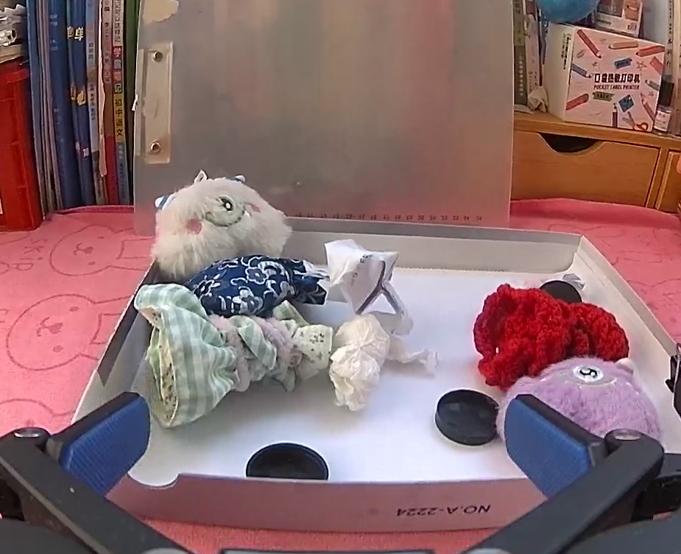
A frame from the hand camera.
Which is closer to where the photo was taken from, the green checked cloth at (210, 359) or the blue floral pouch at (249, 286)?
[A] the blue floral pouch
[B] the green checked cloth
B

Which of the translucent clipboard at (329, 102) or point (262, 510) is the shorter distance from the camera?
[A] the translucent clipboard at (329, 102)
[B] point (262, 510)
B

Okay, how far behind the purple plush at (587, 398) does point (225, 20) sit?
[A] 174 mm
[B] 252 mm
A

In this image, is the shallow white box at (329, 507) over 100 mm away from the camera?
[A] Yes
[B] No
A

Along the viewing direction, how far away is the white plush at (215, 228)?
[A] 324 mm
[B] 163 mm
A

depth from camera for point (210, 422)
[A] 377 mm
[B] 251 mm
B

